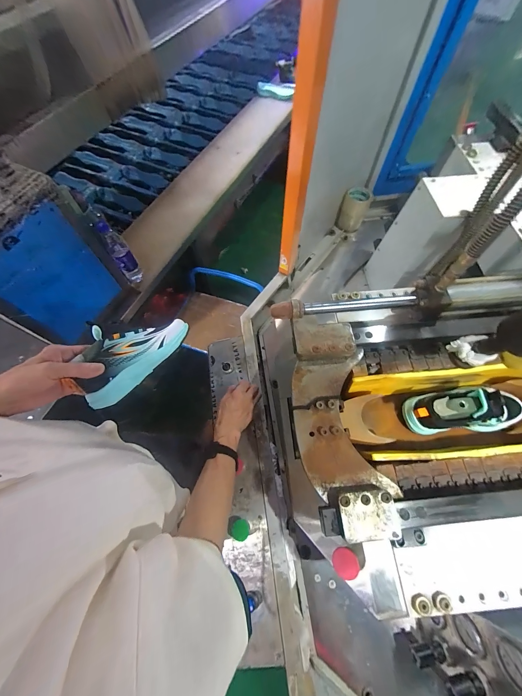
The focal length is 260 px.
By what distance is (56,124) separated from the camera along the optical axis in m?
0.70

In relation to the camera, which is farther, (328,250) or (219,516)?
(328,250)

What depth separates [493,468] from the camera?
436 mm

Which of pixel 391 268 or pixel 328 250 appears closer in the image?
pixel 391 268

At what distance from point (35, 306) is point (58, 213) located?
235 mm

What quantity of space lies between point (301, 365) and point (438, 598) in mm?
389

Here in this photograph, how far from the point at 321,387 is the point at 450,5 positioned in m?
0.94

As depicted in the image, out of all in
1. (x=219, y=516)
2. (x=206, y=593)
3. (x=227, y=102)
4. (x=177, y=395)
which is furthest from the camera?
(x=227, y=102)

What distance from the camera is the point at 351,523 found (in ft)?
1.19

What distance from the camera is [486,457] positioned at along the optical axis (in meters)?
0.45

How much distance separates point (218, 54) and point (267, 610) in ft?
8.80

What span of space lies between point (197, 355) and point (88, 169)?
1.13m

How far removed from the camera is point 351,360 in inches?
19.12

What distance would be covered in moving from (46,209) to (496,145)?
1168mm

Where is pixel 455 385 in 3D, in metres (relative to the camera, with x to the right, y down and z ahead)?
(0.422, 0.082, 0.557)

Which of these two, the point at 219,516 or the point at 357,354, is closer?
the point at 219,516

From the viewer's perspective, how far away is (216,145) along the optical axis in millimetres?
1280

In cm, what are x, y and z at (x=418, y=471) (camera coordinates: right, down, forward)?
(26.7, 21.0, 43.4)

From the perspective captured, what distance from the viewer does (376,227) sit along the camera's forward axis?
1.01 meters

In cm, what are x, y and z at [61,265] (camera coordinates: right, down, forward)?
(-52.9, -21.8, 67.9)

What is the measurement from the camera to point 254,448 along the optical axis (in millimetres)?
604

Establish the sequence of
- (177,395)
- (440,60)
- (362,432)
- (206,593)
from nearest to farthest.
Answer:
(206,593) → (362,432) → (440,60) → (177,395)

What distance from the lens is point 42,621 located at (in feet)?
0.54
